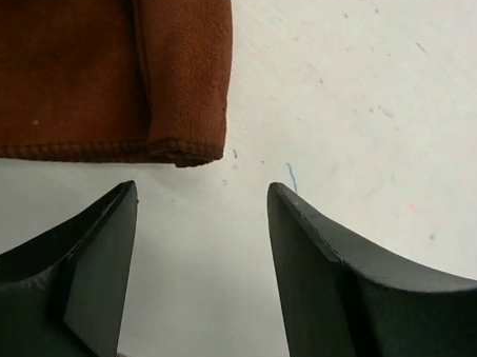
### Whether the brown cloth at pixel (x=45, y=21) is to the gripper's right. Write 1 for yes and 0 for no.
0

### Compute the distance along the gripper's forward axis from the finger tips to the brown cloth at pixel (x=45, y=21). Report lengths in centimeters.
8.0 centimeters ahead.

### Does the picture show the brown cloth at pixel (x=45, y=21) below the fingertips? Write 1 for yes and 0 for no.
0.

